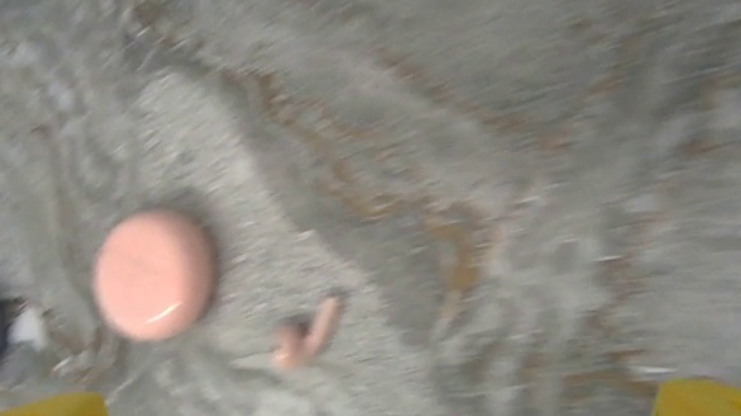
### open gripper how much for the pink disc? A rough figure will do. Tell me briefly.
Just about 0.05 m.

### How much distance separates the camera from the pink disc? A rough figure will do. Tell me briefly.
About 0.22 m from the camera.

